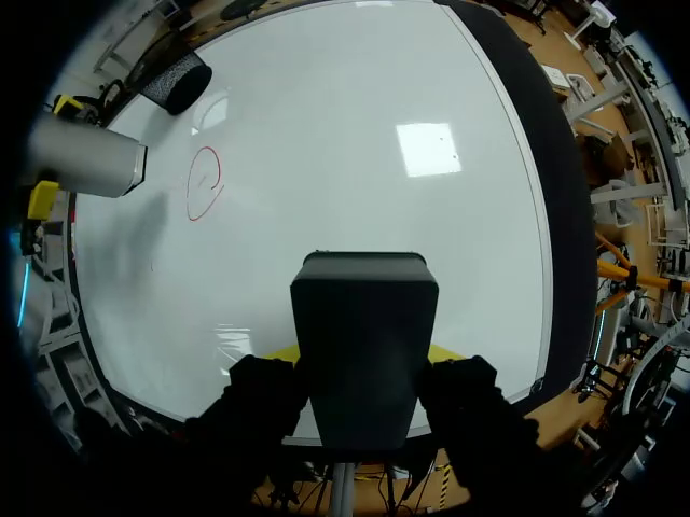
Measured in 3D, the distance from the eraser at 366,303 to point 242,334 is 17 cm.
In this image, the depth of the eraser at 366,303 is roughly 7 cm.
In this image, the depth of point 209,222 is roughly 18 cm.
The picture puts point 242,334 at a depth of 19 cm.
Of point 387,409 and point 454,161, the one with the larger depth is point 454,161.
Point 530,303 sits 18 cm from the camera.
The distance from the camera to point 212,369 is 20 cm.
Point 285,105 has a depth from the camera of 18 cm.
